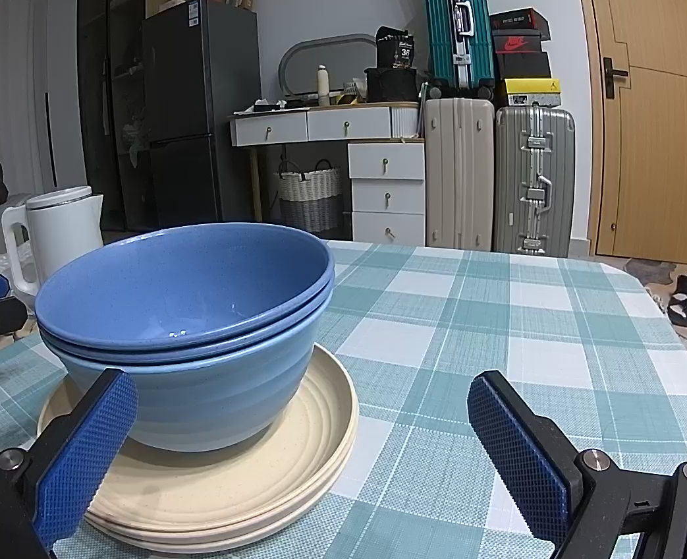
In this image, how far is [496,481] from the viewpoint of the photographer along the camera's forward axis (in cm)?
23.2

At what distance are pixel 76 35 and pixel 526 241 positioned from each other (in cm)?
375.1

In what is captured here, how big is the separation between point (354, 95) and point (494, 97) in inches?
29.53

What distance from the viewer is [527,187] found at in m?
1.751

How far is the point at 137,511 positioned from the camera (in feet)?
0.624

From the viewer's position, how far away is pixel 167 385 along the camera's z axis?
0.527ft

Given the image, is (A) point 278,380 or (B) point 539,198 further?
(B) point 539,198

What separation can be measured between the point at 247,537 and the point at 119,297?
190 millimetres

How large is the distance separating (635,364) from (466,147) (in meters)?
1.673

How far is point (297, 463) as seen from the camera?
241 millimetres

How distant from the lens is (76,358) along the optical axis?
0.505ft

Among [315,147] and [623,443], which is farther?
[315,147]

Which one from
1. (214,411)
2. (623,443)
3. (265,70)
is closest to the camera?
(214,411)

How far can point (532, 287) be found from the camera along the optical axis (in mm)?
521

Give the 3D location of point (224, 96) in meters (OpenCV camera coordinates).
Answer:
(-0.734, -1.150, 2.270)

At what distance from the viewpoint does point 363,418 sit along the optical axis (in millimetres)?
303

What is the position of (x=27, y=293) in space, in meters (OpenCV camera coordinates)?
(-0.649, 0.037, 0.645)
